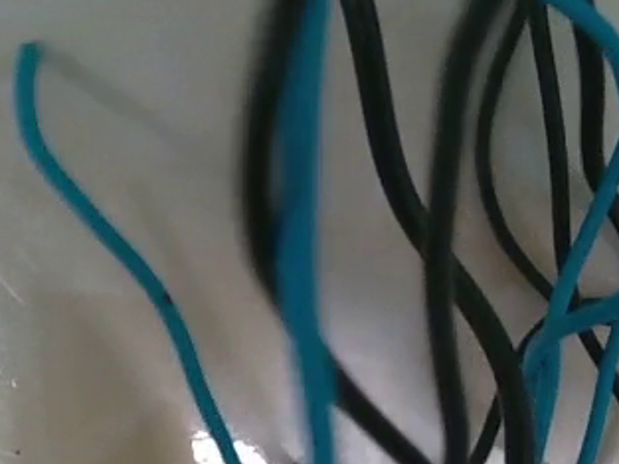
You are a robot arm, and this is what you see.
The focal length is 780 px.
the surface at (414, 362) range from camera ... 0.10 metres.
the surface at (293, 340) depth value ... 0.10 metres.
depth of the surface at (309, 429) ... 0.10 metres.
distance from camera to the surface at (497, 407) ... 0.10 metres.
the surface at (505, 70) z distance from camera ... 0.09 metres.
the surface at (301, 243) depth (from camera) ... 0.09 metres.
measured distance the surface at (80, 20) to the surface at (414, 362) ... 0.06 metres.
